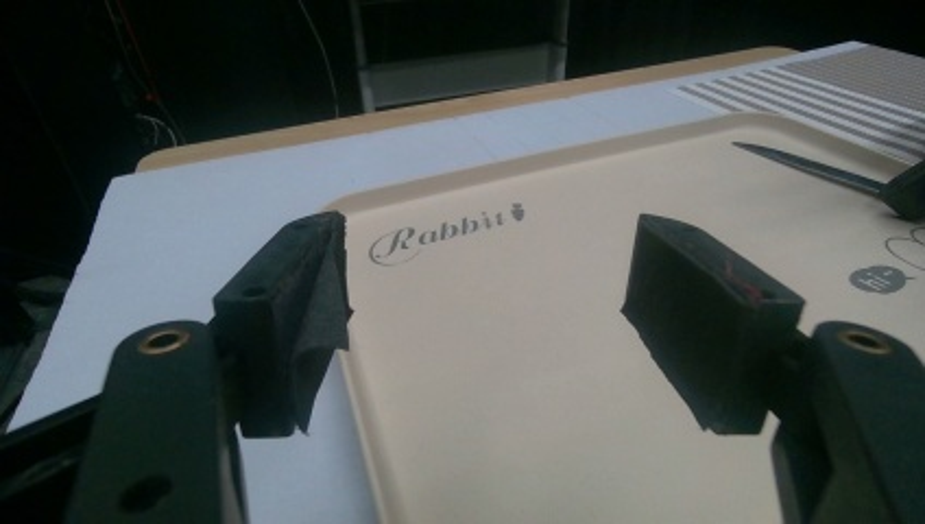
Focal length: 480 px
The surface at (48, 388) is 0 cm above the work surface.
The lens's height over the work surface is 17 cm.
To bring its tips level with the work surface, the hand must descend 11 cm.
